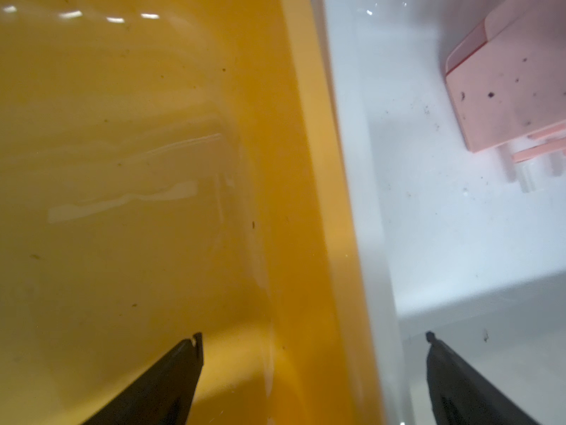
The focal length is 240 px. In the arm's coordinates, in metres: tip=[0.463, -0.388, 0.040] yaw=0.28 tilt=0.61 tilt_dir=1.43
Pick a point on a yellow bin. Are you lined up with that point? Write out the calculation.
Yellow bin: pixel (156, 219)
Going straight down, the gripper lands at: (293, 326)
Error right in the picture ≈ -0.064 m
Error up in the picture ≈ 0.051 m
Picture right, in the arm's axes = (cos(yaw), sin(yaw)) = (cos(0.28), sin(0.28)) = (0.961, 0.276)
Picture up, in the arm's axes = (-sin(yaw), cos(yaw)) = (-0.276, 0.961)
Move = error right · picture right + error up · picture up = -0.064 · (0.961, 0.276) + 0.051 · (-0.276, 0.961) = (-0.076, 0.031) m
Goal = tip + move = (0.463, -0.388) + (-0.076, 0.031) = (0.387, -0.357) m
Distance to move = √((-0.076)² + 0.031²) = 0.082 m
Lined up (within 0.02 m)? 0.082 ≥ 0.02, so no
